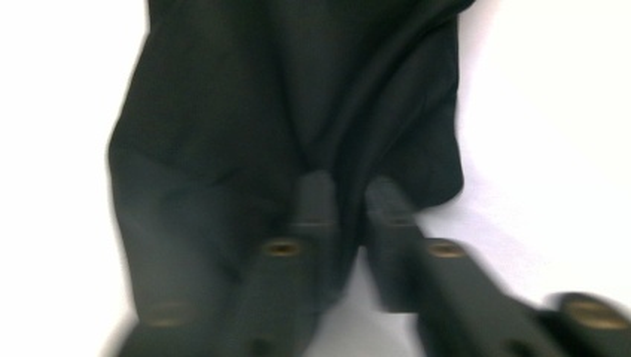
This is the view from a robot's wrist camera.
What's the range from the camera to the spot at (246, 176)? I'd say 15.7 centimetres.
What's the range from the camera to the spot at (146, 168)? I'd say 15.6 centimetres.
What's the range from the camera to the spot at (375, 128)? I'd say 16.2 centimetres.
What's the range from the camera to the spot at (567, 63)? I'd say 17.1 centimetres.
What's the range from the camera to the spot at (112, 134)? I'd say 16.3 centimetres.
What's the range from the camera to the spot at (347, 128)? I'd say 16.3 centimetres.
